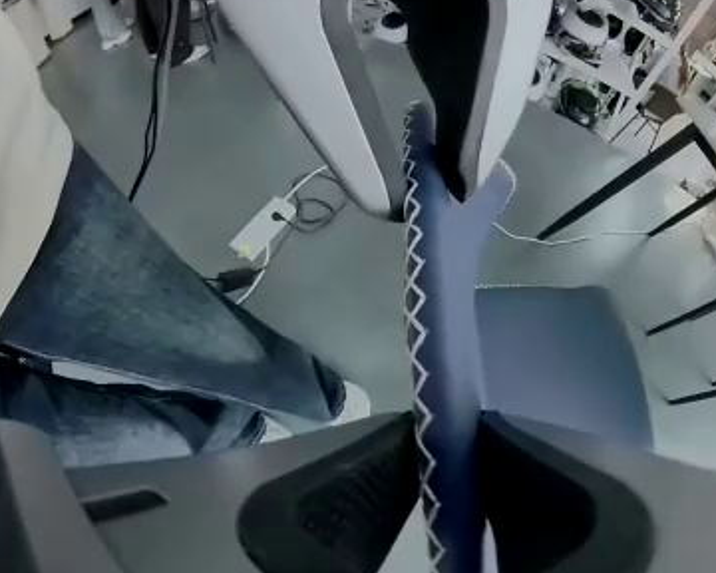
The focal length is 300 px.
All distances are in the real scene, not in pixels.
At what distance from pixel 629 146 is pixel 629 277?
1.91m

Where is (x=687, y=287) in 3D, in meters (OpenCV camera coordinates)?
(1.613, 0.031, 0.922)

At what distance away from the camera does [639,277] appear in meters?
0.97

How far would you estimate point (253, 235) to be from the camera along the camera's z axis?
1.08 m

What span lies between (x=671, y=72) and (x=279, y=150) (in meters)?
2.77

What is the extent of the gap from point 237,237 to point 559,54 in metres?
1.88

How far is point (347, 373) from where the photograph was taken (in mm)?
899

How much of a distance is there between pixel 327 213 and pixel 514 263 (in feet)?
2.41

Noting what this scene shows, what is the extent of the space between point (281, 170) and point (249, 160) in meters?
0.16

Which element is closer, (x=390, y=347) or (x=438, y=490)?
(x=438, y=490)

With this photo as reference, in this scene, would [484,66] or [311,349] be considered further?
[311,349]

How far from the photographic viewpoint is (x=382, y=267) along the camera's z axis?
1029mm

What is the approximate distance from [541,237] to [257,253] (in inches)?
42.64

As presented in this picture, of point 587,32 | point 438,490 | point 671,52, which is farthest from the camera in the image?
point 587,32

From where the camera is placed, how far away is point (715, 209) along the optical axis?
113.8 centimetres

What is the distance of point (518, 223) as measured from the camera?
3.646 ft

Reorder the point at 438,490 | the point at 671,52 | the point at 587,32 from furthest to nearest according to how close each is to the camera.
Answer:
the point at 587,32 > the point at 671,52 > the point at 438,490

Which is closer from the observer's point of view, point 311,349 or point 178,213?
point 311,349

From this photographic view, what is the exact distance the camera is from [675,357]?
787 millimetres

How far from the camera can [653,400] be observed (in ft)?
2.42

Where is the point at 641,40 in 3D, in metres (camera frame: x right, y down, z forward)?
(1.776, -1.728, 1.056)

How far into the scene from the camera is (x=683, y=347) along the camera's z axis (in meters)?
0.80

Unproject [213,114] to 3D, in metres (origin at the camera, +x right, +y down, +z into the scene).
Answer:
(-0.765, -0.828, 1.407)
